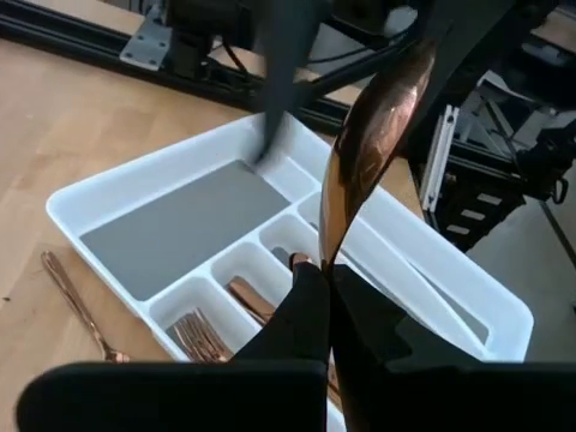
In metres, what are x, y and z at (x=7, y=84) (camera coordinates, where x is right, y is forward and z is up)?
(-0.321, 0.449, 0.150)

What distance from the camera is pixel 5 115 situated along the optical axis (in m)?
0.42

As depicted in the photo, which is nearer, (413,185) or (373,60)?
(373,60)

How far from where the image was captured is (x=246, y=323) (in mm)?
304

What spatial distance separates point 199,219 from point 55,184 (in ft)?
0.47

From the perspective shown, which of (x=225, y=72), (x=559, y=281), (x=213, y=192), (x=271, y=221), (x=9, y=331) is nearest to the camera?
(x=9, y=331)

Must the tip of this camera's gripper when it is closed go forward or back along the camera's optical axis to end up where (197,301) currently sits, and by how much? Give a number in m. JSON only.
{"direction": "forward", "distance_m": 0.210}

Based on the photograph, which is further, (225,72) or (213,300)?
(225,72)

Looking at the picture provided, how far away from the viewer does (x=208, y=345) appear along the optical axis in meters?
0.31

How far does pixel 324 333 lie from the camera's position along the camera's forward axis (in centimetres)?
6.7

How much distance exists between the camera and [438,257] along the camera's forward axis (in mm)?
436

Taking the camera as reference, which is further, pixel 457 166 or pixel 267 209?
pixel 457 166

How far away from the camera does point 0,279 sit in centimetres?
30.8

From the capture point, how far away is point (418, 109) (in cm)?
8.9

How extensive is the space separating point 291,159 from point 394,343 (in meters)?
0.43

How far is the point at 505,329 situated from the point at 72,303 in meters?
0.42

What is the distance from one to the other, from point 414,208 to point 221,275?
0.32 m

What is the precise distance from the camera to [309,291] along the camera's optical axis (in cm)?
8.7

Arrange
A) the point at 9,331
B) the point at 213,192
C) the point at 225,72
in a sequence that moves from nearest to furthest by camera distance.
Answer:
the point at 9,331 → the point at 213,192 → the point at 225,72

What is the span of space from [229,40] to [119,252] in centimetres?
34.8

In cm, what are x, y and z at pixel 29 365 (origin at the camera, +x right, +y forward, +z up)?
(-18.3, 27.5, -10.6)

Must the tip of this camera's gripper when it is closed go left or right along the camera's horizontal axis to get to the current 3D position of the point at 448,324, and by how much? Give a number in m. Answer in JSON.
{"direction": "right", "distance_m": 0.155}

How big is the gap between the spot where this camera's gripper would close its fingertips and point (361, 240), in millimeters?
324

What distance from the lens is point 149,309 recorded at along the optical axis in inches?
11.04

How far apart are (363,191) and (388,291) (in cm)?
35.8

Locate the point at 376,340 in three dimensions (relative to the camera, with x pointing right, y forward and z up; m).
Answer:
(0.015, 0.066, -0.021)

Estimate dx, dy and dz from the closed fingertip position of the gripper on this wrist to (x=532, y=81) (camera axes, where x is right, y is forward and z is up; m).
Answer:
(0.083, 0.039, 0.073)
